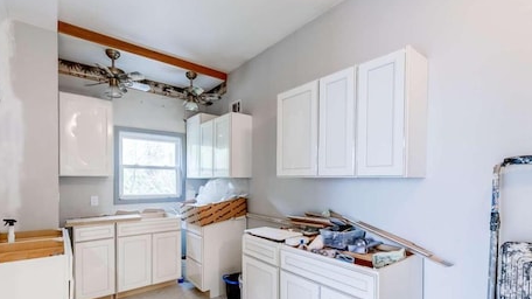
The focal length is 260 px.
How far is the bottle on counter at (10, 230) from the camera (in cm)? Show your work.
Endpoints: (7, 218), (13, 243)
Physical size ≈ 19.7 cm
Size in pixels = sqrt((13 - 7)^2 + (243 - 218)^2) = 26 px
Depth = focal length * physical size / size in pixels = 260 * 19.7 / 26 = 197.0 cm
